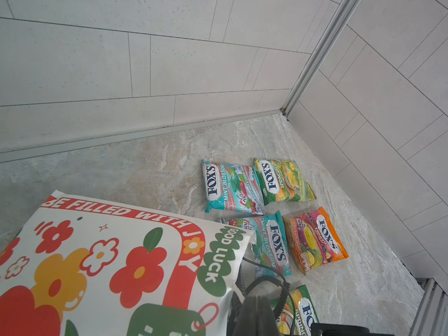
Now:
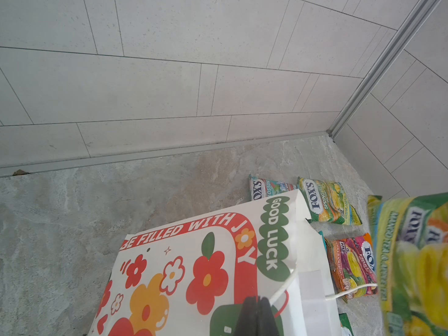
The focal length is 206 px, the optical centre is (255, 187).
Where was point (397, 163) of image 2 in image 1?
[345, 137]
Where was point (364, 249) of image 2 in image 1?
[319, 222]
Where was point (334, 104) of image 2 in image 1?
[286, 81]
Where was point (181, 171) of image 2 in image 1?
[120, 162]
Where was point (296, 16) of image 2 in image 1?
out of view
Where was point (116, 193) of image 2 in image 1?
[36, 195]
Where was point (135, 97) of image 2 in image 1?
[42, 74]
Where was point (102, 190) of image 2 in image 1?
[15, 193]
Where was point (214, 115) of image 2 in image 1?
[154, 96]
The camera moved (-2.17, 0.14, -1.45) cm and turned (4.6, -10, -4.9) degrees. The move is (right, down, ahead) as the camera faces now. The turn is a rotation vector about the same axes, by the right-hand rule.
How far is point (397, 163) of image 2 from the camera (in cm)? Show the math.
In image 1: (345, 137)
Lens distortion: small
Without the rotation = (345, 137) rotated by (-4.6, 10, 4.9) degrees = (394, 160)
Shift in x = 394 - 397 = -3 px, too small to triangulate
Depth by eye ≈ 70.8 cm
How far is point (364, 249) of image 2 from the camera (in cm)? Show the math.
In image 1: (319, 222)
Lens distortion: small, but non-square pixels can throw off triangulation
Depth by eye ≈ 54.3 cm
